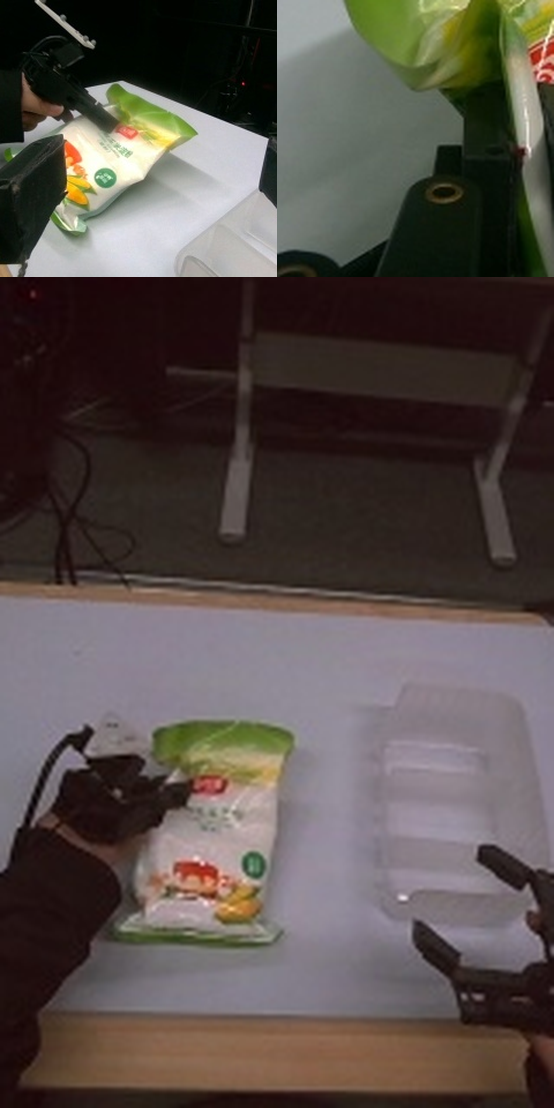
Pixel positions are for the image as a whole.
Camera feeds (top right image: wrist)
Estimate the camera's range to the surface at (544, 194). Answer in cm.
8.0 cm
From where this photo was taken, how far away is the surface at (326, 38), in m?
0.203 m
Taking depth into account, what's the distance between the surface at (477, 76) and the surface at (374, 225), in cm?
8.0 cm
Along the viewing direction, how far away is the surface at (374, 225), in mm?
163 mm
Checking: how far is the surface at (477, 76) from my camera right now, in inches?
4.0 in
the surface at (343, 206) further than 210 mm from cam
no
